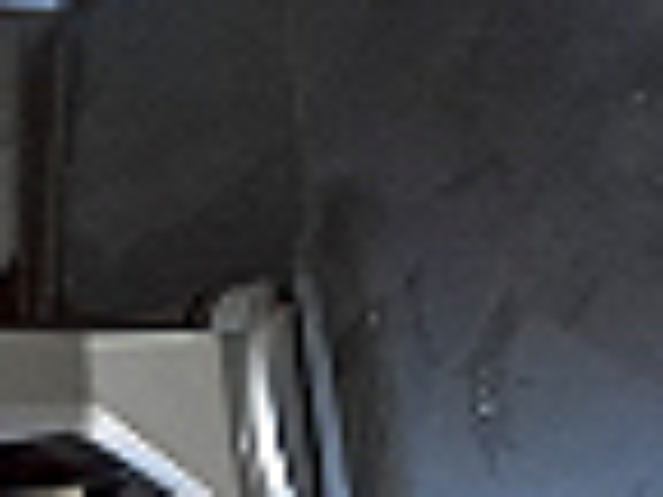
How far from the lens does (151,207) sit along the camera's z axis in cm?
49.2

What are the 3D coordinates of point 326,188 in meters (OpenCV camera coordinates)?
(-0.003, -0.031, 0.432)

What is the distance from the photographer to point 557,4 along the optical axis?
42.2 cm

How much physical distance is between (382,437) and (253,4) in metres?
0.291

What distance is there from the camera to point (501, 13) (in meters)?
0.429

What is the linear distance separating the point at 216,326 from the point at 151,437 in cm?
7.7

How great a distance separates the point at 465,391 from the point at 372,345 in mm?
50

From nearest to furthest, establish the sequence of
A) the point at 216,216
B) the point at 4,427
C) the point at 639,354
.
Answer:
1. the point at 4,427
2. the point at 639,354
3. the point at 216,216

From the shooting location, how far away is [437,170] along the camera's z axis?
0.417 metres

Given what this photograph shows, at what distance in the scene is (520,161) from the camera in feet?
1.336

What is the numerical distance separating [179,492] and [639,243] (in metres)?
0.236

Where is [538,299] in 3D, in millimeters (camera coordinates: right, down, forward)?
(97, 24, 388)

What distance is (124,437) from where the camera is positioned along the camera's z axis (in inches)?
10.31

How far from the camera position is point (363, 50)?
0.447 meters

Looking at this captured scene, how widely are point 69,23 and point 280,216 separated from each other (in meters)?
0.233

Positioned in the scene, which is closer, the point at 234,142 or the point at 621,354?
the point at 621,354

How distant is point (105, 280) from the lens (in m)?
0.482

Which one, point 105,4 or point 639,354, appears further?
point 105,4

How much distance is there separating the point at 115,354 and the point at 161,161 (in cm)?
25.8

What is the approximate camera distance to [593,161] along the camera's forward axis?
0.397 metres

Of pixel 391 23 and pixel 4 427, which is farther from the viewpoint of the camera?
pixel 391 23

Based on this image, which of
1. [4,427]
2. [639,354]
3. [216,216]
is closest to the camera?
[4,427]

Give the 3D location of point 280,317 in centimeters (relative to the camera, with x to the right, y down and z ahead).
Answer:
(-2.3, 3.2, 36.4)
